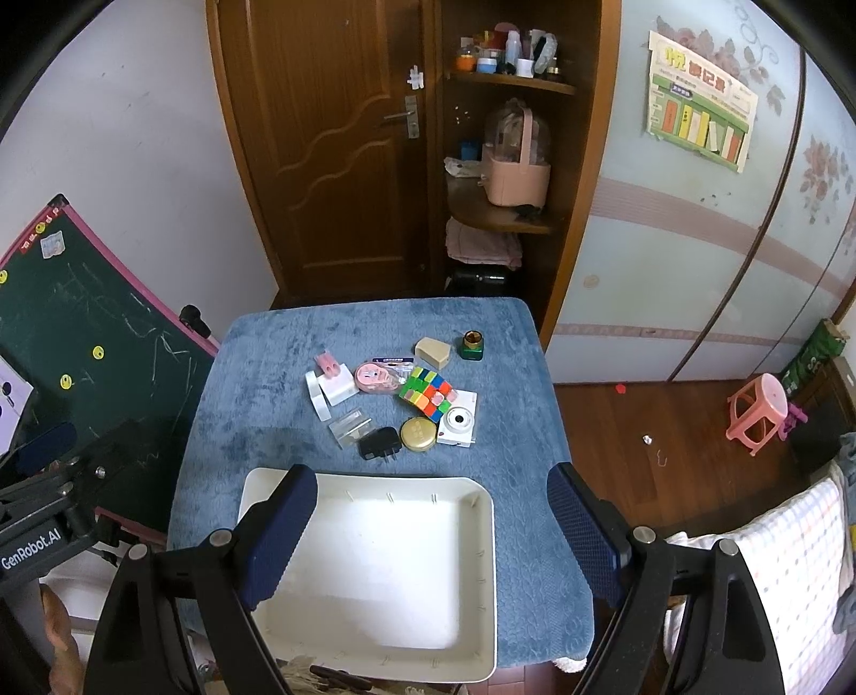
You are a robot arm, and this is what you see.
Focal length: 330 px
[INFO] the round gold tin at <419, 434> span across: 2.1 in
[INFO] the colourful puzzle cube at <427, 394> camera depth: 18.1 in
[INFO] the black plug adapter at <380, 442> depth value: 18.4 in
[INFO] the round gold tin at <419, 434> depth value: 18.8 in
